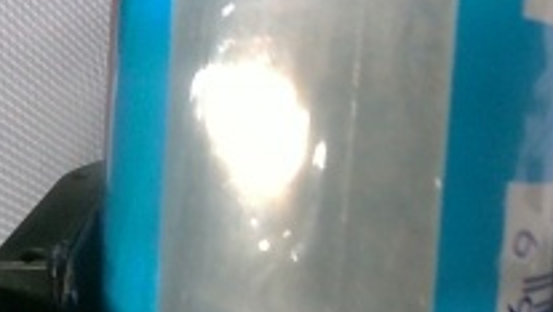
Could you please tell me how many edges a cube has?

Twelve edges

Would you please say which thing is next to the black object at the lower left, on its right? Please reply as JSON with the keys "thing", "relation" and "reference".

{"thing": "shiny item with blue bands", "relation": "next to, on the right of", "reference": "black object"}

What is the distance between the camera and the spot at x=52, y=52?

~24.5 cm

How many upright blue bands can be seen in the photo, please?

There are two blue bands.

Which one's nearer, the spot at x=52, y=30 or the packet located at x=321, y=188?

the packet located at x=321, y=188

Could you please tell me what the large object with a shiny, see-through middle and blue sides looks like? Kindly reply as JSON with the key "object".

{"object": "a clear plastic packet or wrapper with blue edges"}

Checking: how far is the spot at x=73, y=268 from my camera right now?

~7.0 cm

